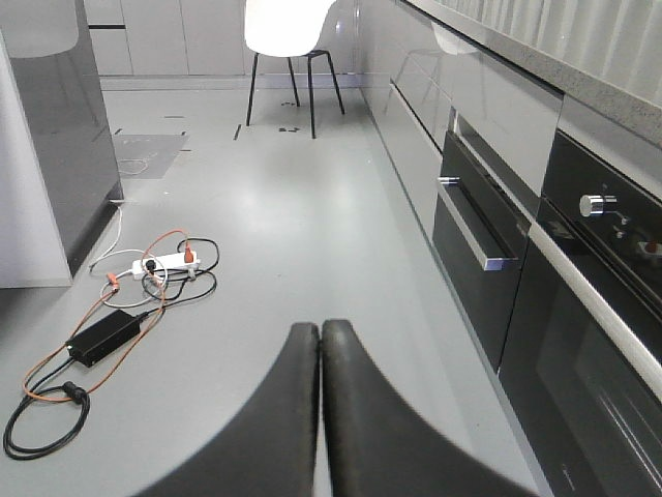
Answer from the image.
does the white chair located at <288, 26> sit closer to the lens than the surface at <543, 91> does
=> nope
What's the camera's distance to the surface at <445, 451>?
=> 0.07 m
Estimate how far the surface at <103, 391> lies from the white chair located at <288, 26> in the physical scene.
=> 2.21 m
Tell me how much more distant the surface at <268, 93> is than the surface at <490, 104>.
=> 2.57 m
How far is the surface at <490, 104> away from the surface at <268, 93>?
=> 2.77 m
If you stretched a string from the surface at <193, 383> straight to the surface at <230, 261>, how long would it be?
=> 0.57 m
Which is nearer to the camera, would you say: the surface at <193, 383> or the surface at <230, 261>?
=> the surface at <193, 383>
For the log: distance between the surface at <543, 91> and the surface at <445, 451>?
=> 0.95 m
